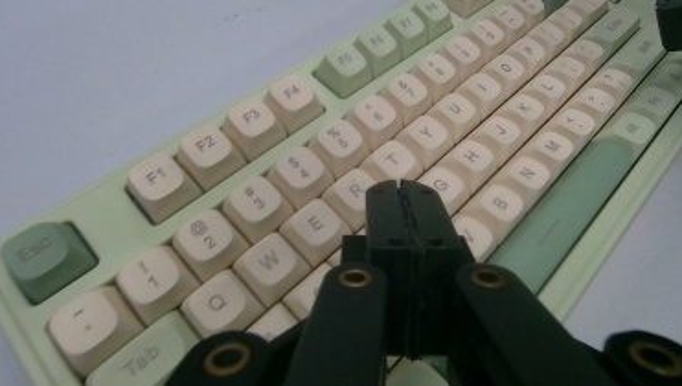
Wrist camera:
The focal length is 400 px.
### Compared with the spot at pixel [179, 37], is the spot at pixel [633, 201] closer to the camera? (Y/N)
Y

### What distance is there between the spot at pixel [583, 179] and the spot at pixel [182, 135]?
Just about 15.2 centimetres.

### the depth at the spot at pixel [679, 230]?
Around 16.6 centimetres.

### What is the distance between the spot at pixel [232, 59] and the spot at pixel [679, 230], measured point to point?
About 23.1 centimetres.

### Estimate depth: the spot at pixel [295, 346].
Roughly 6.7 centimetres from the viewpoint.

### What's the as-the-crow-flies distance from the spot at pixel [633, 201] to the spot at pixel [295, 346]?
The distance is about 14.8 centimetres.

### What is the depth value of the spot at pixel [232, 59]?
22.1 centimetres or so.

